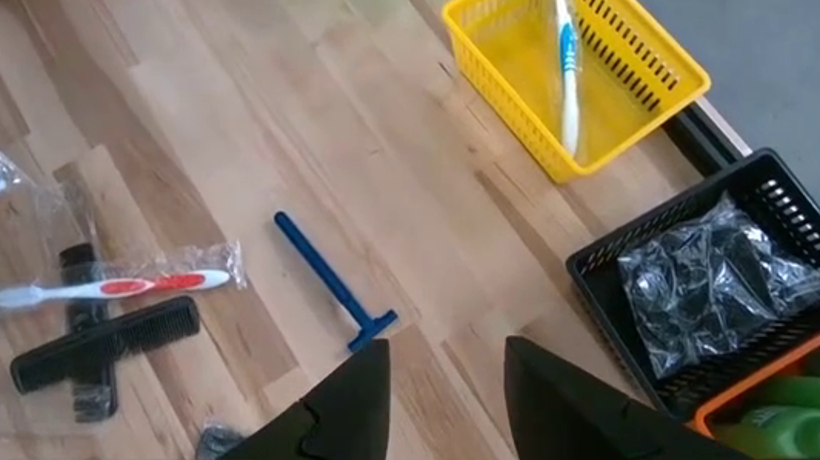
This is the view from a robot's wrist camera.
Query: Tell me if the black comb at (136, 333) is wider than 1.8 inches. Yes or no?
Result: no
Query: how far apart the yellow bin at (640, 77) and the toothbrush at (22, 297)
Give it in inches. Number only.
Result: 18.6
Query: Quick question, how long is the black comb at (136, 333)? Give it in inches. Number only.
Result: 5.2
